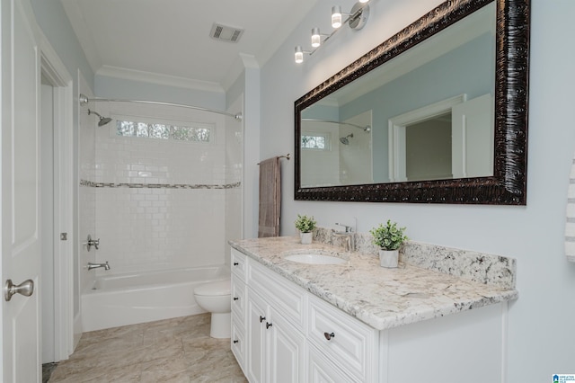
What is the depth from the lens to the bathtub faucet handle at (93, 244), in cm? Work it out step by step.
Opposite edges: (88, 234), (88, 251)
Actual span parallel to the image plane: about 16.8 cm
Span in the image = 251 - 234 = 17 px
Focal length: about 310 px
Depth = focal length * actual span / span in the image = 310 * 16.8 / 17 = 306.4 cm
